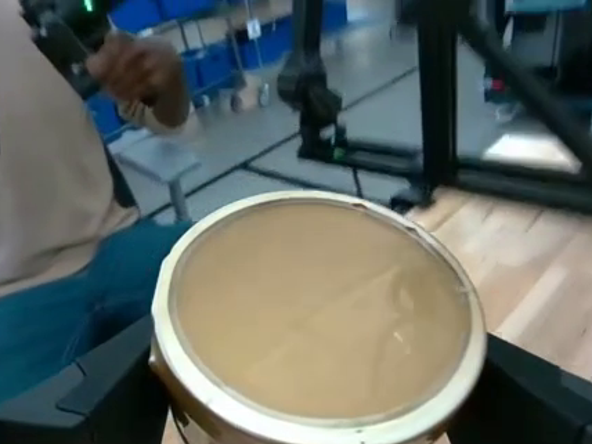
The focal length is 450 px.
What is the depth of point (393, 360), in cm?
7.7
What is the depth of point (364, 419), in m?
0.065
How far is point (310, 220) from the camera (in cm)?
9.6
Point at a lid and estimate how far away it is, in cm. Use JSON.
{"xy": [318, 320], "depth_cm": 8.5}
